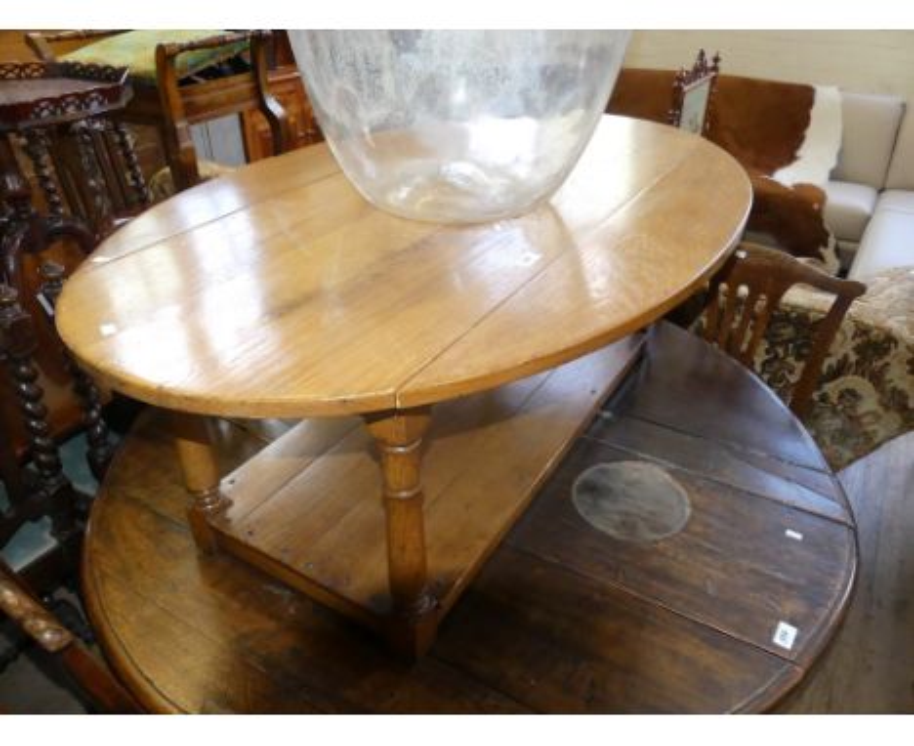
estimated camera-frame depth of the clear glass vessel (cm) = 169
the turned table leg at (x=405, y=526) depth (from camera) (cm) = 131
